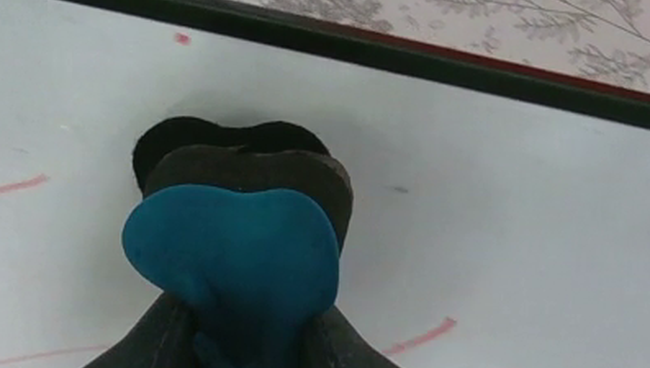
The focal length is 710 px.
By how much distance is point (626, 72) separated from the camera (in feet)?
1.258

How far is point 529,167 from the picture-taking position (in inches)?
5.78

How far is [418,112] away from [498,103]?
15 mm

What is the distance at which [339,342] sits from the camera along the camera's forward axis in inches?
4.26

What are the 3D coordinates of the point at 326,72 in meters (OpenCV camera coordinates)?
(0.000, -0.021, 0.137)

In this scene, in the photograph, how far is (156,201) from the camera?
0.113 metres

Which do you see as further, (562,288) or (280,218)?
(562,288)

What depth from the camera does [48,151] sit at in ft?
0.490

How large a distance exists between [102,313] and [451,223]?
0.089m

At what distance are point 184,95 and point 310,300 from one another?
0.165 feet

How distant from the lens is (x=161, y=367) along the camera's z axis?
0.311ft

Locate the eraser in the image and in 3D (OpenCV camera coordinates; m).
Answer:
(238, 255), at (-0.015, 0.012, 0.116)

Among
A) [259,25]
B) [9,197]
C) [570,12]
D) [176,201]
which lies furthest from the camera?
[570,12]

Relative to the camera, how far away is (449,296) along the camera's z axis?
167 mm

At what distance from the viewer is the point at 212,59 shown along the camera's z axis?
13.6cm

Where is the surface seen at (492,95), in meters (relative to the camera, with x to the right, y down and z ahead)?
(0.031, -0.017, 0.139)

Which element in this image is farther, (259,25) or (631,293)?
(631,293)

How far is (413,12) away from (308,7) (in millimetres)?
54
